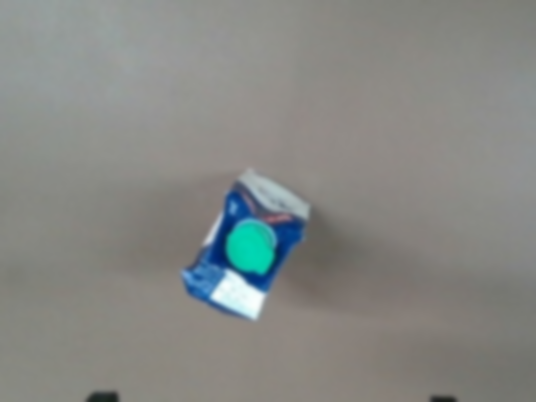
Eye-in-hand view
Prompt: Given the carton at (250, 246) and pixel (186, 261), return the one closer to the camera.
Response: carton at (250, 246)

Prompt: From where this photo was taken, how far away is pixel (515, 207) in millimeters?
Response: 522

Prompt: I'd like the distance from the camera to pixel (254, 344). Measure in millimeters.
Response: 567

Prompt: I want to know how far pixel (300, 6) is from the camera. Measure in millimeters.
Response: 522

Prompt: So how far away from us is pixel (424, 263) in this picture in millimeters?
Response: 538

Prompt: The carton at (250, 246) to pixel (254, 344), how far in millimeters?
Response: 248

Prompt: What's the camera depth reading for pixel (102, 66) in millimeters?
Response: 548

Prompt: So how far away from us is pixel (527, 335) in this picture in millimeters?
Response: 536

